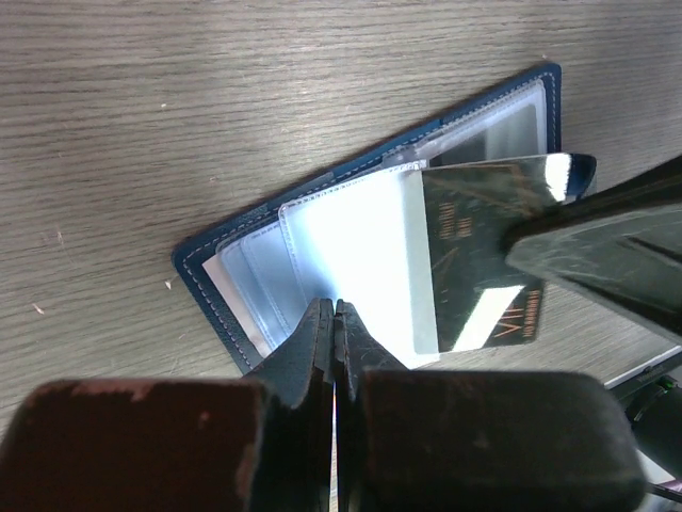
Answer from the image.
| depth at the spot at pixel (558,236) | 0.141 m |
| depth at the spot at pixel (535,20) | 0.150 m |
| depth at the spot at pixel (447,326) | 0.172 m |
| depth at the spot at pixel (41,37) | 0.093 m |
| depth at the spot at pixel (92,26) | 0.096 m |
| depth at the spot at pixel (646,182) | 0.138 m |
